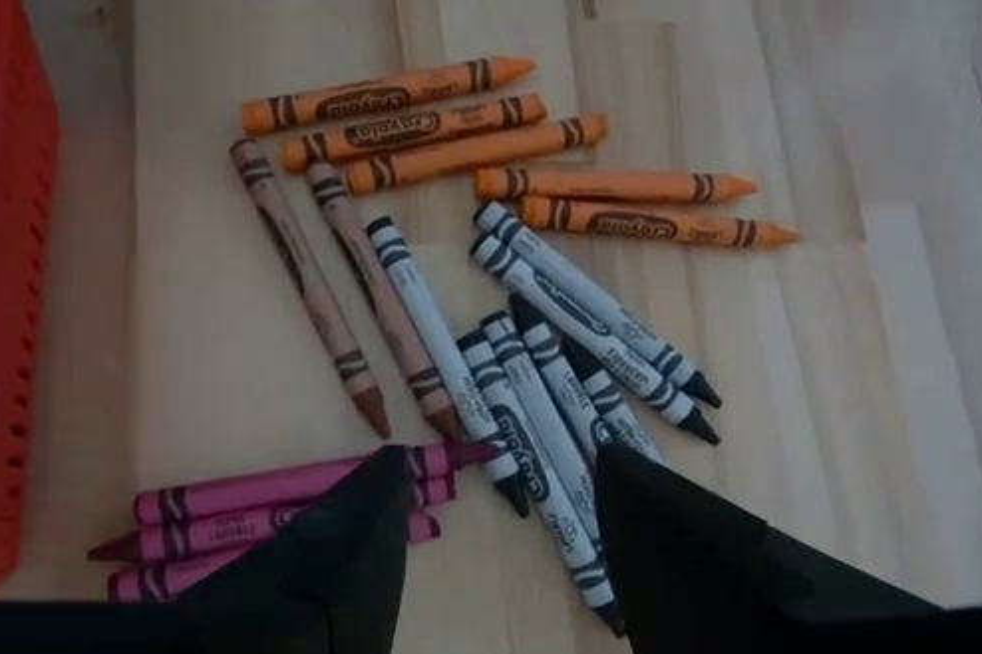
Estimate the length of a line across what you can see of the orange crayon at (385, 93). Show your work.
Actual size ~ 9.0 cm
Edges: (243, 120), (533, 66)
Size in pixels = sqrt((533 - 243)**2 + (120 - 66)**2) = 295 px
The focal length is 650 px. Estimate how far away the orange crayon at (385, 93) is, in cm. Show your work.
Distance = focal length * actual size / size in pixels = 650 * 9.0 / 295 = 19.8 cm
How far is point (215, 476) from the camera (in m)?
0.17
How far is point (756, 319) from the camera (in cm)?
20.2
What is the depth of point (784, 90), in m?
0.22
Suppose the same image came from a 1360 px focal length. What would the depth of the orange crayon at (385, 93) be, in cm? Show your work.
Distance = focal length * actual size / size in pixels = 1360 * 9.0 / 295 = 41.5 cm
